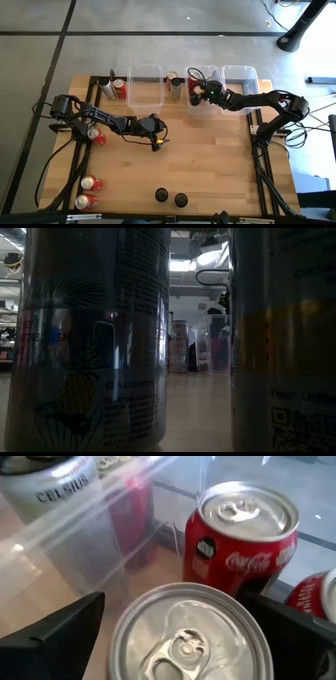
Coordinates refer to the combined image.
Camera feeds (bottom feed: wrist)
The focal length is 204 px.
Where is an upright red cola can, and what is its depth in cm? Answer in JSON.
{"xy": [240, 541], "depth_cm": 10.9}
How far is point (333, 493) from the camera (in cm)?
33.3
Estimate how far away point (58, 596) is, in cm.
24.4
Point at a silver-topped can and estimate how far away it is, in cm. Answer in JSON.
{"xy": [190, 634], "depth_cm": 7.5}
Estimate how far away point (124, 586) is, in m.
0.242
